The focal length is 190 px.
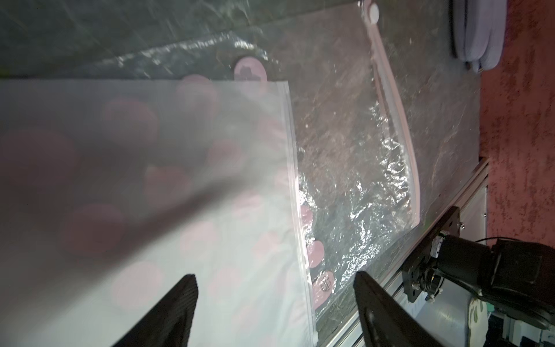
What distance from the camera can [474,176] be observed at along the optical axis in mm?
440

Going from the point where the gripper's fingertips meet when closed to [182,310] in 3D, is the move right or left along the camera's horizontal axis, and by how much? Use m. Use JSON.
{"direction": "left", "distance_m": 0.039}

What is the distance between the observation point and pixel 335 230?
0.210 meters

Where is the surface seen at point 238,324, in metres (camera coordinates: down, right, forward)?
(0.116, -0.030, 0.159)

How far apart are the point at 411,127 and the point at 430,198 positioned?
13.7 centimetres

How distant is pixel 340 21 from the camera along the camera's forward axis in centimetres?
18.4

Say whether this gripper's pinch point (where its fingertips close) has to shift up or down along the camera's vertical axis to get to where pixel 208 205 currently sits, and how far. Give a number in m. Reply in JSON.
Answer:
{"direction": "up", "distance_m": 0.028}

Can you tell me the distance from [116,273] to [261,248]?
95mm

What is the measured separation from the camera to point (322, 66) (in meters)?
0.179

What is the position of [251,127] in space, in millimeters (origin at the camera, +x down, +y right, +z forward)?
(-32, -18, 148)

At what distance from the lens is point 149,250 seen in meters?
0.120

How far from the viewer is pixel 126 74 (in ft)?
0.351

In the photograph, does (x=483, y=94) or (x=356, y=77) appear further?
(x=483, y=94)

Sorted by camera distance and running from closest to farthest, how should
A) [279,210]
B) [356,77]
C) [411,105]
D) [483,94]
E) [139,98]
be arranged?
[139,98]
[279,210]
[356,77]
[411,105]
[483,94]

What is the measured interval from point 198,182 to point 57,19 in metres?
0.099

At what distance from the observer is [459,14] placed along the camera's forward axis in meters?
0.289

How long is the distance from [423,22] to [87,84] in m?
0.370

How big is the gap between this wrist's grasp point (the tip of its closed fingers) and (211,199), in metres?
0.070

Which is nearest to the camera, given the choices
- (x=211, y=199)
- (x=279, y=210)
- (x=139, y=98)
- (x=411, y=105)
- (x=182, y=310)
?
(x=182, y=310)

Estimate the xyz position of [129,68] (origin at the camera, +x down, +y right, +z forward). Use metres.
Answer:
(-0.053, -0.081, 0.108)

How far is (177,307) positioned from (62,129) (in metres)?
0.098

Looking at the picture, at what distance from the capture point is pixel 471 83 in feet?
1.237

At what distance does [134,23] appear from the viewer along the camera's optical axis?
10.7cm

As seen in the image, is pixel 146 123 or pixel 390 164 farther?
pixel 390 164

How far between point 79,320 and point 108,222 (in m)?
0.052

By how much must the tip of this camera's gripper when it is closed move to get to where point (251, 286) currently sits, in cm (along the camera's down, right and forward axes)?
(3.8, -2.0, 6.6)

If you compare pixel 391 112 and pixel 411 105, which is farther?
pixel 411 105
